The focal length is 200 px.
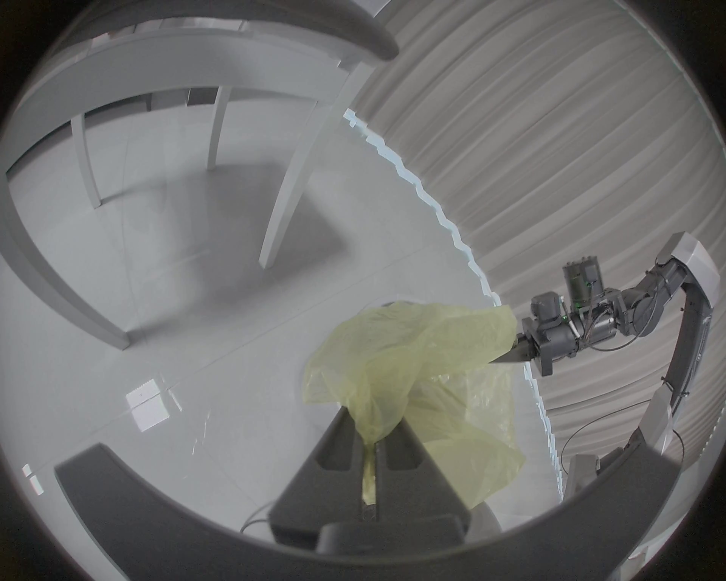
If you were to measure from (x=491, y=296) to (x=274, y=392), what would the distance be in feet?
4.45

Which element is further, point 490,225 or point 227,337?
point 490,225

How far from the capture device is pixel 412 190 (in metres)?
1.19

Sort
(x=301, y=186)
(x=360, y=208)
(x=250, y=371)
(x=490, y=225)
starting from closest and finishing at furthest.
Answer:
(x=301, y=186) < (x=250, y=371) < (x=360, y=208) < (x=490, y=225)

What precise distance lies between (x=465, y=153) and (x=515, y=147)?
0.31m

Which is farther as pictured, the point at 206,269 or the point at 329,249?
the point at 329,249

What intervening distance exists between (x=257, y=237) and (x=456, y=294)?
864 millimetres

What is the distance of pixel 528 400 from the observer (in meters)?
1.00

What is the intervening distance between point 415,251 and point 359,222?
289 millimetres

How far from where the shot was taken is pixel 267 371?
336mm

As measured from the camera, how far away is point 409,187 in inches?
46.55

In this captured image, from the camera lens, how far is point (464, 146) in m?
0.96

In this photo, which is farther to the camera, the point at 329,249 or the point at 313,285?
the point at 329,249

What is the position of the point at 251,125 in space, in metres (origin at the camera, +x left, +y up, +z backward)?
(0.473, 0.701, -0.596)

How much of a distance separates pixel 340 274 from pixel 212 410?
42.8 cm

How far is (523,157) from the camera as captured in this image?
768mm

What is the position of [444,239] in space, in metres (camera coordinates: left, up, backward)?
(-0.483, 0.310, -1.105)

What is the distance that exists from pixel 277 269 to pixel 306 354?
0.20m

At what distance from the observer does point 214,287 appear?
0.34 metres

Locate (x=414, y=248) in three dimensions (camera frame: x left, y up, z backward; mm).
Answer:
(-221, 187, -836)

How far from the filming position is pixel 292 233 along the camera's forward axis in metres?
0.50

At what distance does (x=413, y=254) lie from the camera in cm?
80.8

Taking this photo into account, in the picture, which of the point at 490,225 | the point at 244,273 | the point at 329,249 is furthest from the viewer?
the point at 490,225
